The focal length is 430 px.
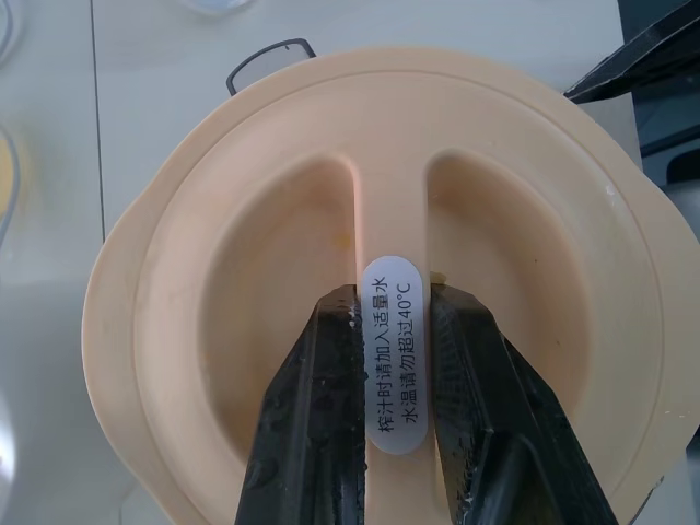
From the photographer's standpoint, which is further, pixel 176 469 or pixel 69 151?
pixel 69 151

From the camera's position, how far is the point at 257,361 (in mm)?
111

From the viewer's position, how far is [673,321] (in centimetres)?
9.5

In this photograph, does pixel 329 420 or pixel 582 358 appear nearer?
pixel 329 420

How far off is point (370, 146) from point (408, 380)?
0.052 metres

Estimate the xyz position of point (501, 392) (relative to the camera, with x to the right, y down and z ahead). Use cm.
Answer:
(2.3, 1.9, 6.3)

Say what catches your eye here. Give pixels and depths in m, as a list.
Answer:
- cream lid (218,329): 0.101 m

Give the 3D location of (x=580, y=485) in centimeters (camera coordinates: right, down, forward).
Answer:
(3.0, 2.8, 5.3)

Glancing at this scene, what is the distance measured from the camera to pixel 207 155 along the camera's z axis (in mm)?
101

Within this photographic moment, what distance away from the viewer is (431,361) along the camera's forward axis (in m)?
0.089

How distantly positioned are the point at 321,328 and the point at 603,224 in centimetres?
7.0

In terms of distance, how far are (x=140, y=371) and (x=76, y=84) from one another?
307 millimetres

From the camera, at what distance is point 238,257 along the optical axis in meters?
0.105

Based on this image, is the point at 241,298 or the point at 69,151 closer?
the point at 241,298

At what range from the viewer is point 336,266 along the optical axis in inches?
4.37

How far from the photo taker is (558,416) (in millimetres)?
61

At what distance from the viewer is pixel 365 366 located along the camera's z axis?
0.290 ft

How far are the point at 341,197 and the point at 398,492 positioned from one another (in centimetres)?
6.7
